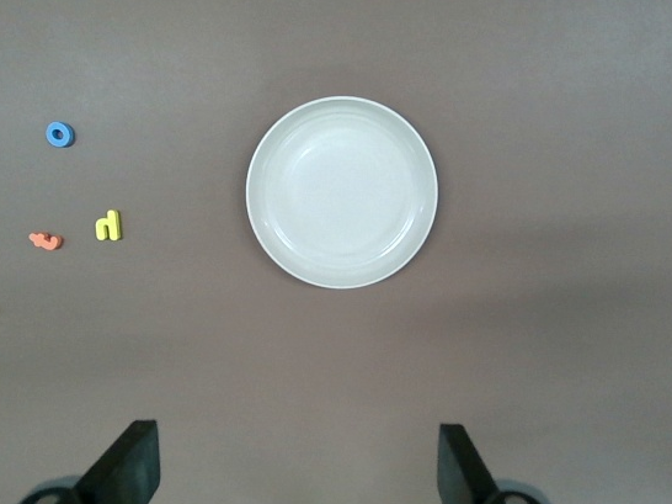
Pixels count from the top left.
[request] If I drew a straight line from pixel [324, 268] to pixel [341, 445], how long would it be? I need it in centimeters.
[reply] 23.3 centimetres
[request] Pixel [9, 118] from pixel [62, 478], distance? I need it in centimeters.
[reply] 44.7 centimetres
[request] What's the z-distance of pixel [62, 478] from the camera? I need it in centimeters.
[reply] 60.5 centimetres
[request] Depth reading at pixel [417, 335]? I need it in centimeters.
[reply] 55.5 centimetres
[request] need distance pixel [314, 195] to pixel [417, 335]
I need it in centimeters.
[reply] 20.2 centimetres
[request] Can you tell if pixel [123, 89] is more than 30 centimetres away from the camera? Write 1 for yes and 0 for no.
[reply] 1
[request] please estimate depth for pixel [324, 268]
I need it in centimeters.
[reply] 52.6 centimetres
[request] What's the depth of pixel [341, 445] in this frame? I need it in centimeters.
[reply] 58.9 centimetres
